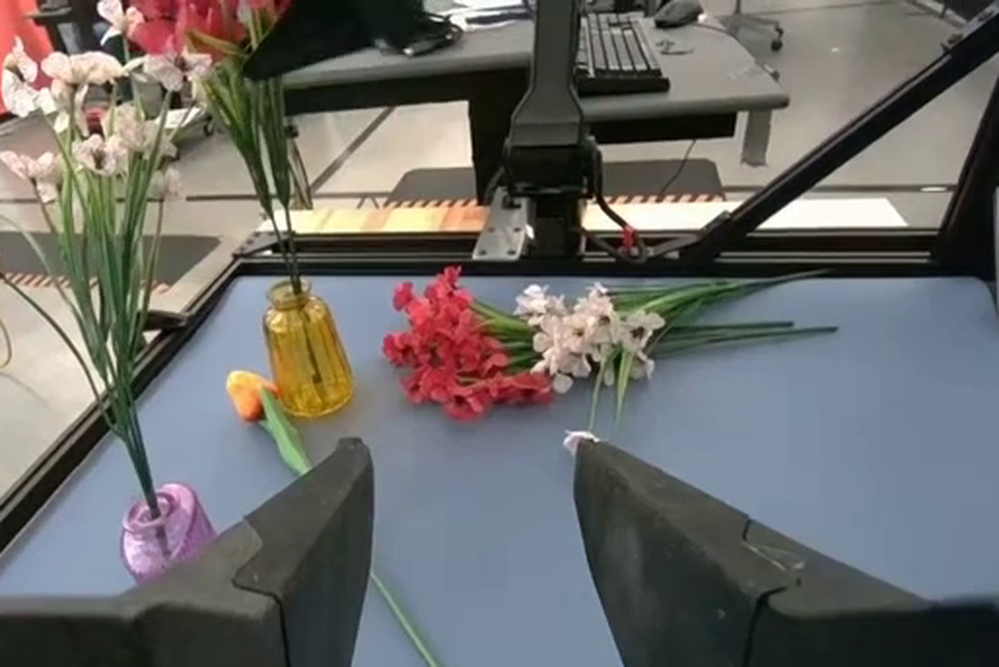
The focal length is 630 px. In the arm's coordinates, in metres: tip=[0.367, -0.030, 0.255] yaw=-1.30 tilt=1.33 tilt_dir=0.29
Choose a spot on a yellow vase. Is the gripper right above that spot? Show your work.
Yellow vase: at (310, 351)
Spot straight below the gripper: below the picture
Gap right in the picture ≈ -0.115 m
Gap up in the picture ≈ 0.336 m
Picture right, in the arm's axes = (cos(yaw), sin(yaw)) = (cos(-1.30), sin(-1.30)) = (0.267, -0.964)
Picture up, in the arm's axes = (-sin(yaw), cos(yaw)) = (0.964, 0.267)
Move = gap right · picture right + gap up · picture up = -0.115 · (0.267, -0.964) + 0.336 · (0.964, 0.267) = (0.293, 0.201) m
New position = tip + move = (0.367, -0.030) + (0.293, 0.201) = (0.660, 0.171) m
Length of the move = √(0.293² + 0.201²) = 0.355 m
Lined up (within 0.02 m)? 0.355 ≥ 0.02, so no
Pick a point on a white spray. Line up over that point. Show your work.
White spray: at (92, 144)
Spot straight below the gripper: below the picture
Gap right in the picture ≈ -0.189 m
Gap up in the picture ≈ 0.267 m
Picture right, in the arm's axes = (cos(yaw), sin(yaw)) = (cos(-1.30), sin(-1.30)) = (0.267, -0.964)
Picture up, in the arm's axes = (-sin(yaw), cos(yaw)) = (0.964, 0.267)
Move = gap right · picture right + gap up · picture up = -0.189 · (0.267, -0.964) + 0.267 · (0.964, 0.267) = (0.207, 0.253) m
New position = tip + move = (0.367, -0.030) + (0.207, 0.253) = (0.574, 0.223) m
Length of the move = √(0.207² + 0.253²) = 0.327 m
Already lined up (within 0.02 m)? 0.327 ≥ 0.02, so no
